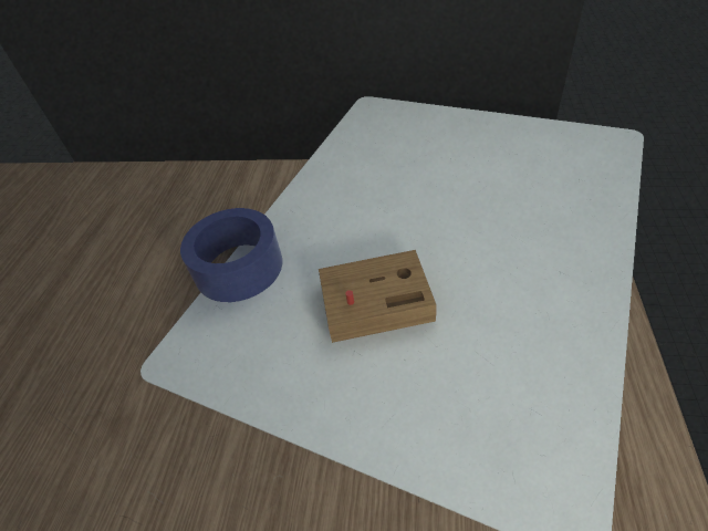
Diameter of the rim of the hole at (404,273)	0.015 m
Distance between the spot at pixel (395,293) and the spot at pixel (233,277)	0.173 m
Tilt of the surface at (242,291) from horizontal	90 degrees
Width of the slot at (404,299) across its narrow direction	0.013 m
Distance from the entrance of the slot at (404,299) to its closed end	0.010 m
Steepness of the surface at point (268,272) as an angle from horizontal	90 degrees
